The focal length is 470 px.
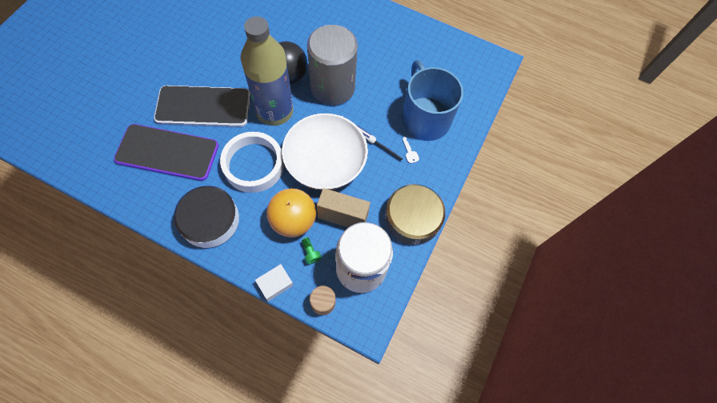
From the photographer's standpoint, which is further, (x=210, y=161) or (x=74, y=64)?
(x=74, y=64)

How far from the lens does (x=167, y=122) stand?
0.737 meters

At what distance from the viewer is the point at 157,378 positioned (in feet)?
4.111

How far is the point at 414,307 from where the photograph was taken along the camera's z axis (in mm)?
1354

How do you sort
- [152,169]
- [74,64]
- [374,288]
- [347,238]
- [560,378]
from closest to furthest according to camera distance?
[347,238]
[374,288]
[152,169]
[74,64]
[560,378]

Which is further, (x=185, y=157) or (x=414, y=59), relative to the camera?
(x=414, y=59)

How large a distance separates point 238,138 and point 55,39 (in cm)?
38.7

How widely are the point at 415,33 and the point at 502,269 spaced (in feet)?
2.725

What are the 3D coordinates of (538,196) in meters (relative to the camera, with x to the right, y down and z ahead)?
(0.577, -0.017, 1.505)

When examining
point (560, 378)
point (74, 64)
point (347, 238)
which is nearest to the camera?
point (347, 238)

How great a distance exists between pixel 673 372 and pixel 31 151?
0.936 m

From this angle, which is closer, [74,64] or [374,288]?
[374,288]

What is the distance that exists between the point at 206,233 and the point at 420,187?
30.8cm

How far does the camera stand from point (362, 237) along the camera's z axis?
1.888 ft

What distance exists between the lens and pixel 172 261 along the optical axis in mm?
1375

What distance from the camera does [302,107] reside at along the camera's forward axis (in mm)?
766

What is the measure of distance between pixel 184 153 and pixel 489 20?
4.732 ft

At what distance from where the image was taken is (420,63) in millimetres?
723

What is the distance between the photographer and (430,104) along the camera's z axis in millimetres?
774

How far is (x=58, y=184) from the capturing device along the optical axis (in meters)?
0.698

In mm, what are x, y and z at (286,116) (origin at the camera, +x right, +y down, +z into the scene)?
(-115, -135, 741)

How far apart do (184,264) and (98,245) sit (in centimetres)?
26.5

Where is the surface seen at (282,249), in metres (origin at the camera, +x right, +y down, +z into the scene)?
(-0.109, 0.070, 0.674)
